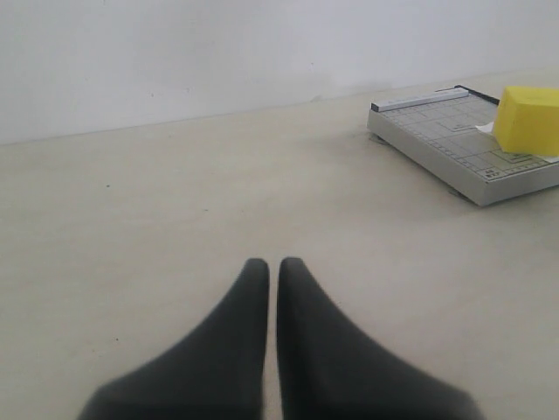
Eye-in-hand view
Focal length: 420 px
What's the camera depth reading for the point at (467, 143)? Tell me briefly.

About 51.7 centimetres from the camera.

the depth at the point at (467, 78)? Tell me briefly.

The depth is 83.3 centimetres.

Which is the far one, the point at (167, 77) or the point at (550, 85)? Tell me briefly.

That would be the point at (550, 85).

How far into the scene is the point at (319, 328), counting from the camera? Tell me briefly.

Approximately 7.9 centimetres.

